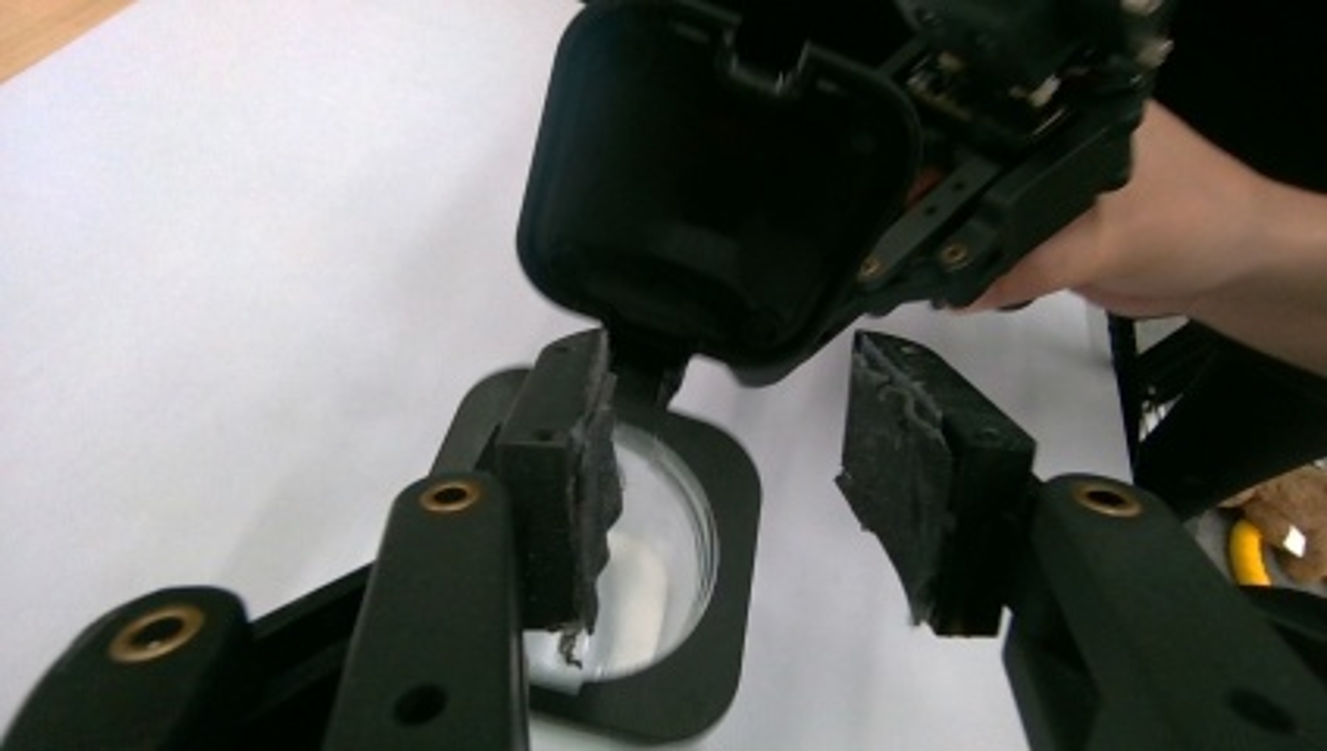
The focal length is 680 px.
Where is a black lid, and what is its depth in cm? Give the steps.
Pixel: (721, 173)
Edges: (539, 135), (874, 238)
Span in the image = √((874 − 539)² + (238 − 135)²) = 350 px
Physical span ≈ 7.4 cm
Distance = focal length × physical span / span in the image = 680 × 7.4 / 350 = 14.4 cm
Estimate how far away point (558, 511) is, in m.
0.08
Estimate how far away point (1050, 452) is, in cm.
30.9
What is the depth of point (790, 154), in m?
0.14
